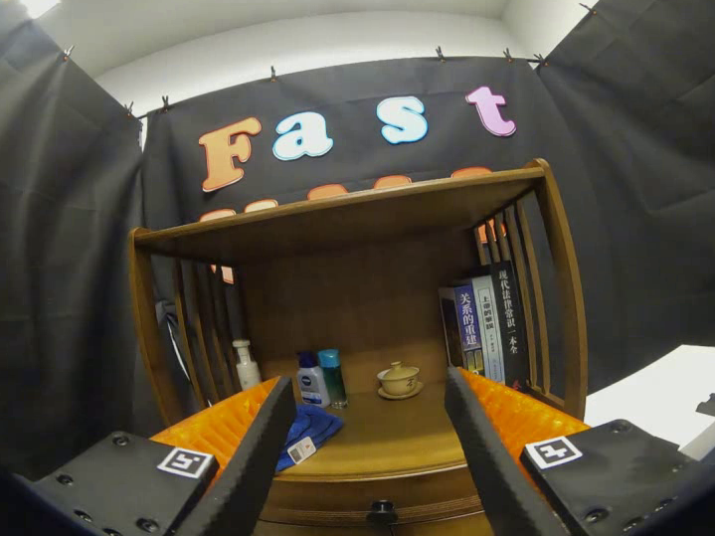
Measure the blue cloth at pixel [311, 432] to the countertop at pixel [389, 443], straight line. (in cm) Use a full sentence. From the blue cloth at pixel [311, 432] to the countertop at pixel [389, 443] it is 12.2 cm.
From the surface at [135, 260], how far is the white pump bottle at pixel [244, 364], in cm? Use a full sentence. The distance from the surface at [135, 260] to the white pump bottle at pixel [244, 364] is 33.7 cm.
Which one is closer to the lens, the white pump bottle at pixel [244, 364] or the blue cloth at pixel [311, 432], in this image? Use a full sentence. Comparing the white pump bottle at pixel [244, 364] with the blue cloth at pixel [311, 432], the nearer to the camera is the blue cloth.
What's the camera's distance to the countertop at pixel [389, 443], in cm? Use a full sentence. The countertop at pixel [389, 443] lies at roughly 44.4 cm from the camera.
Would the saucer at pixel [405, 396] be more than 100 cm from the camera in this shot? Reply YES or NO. NO
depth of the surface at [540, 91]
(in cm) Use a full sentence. The distance between the lens and the surface at [540, 91] is 126.2 cm.
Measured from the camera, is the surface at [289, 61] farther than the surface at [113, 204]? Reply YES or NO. YES
